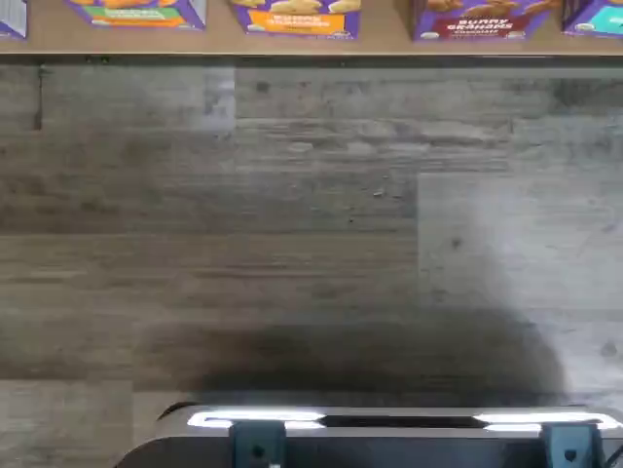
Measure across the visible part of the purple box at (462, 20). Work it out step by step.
True size ≈ 14.2 cm
Opposite edges: (416, 20), (546, 20)
Size in pixels = 546 - 416 = 130 px
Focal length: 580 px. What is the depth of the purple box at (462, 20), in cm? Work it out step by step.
Distance from the camera = focal length * true size / size in pixels = 580 * 14.2 / 130 = 63.4 cm
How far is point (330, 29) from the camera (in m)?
0.687
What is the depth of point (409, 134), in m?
0.793
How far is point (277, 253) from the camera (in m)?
0.799
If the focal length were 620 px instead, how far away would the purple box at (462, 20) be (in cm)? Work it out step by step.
Distance from the camera = focal length * true size / size in pixels = 620 * 14.2 / 130 = 67.7 cm
